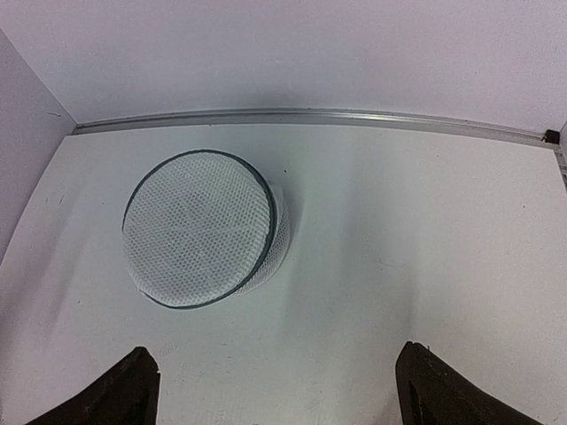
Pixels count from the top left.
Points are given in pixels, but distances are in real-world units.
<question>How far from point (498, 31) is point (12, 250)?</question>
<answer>1.011 meters.</answer>
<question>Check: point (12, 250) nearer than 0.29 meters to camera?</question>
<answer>No.</answer>
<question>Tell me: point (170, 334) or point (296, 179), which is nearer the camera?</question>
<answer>Point (170, 334).</answer>
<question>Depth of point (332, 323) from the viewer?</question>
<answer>0.333 meters.</answer>
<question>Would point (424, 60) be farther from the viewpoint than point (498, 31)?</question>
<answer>Yes.</answer>
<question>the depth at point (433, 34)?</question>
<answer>0.342 meters.</answer>
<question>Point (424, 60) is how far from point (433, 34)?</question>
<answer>0.049 meters.</answer>
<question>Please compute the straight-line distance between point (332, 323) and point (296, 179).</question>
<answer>0.211 meters.</answer>
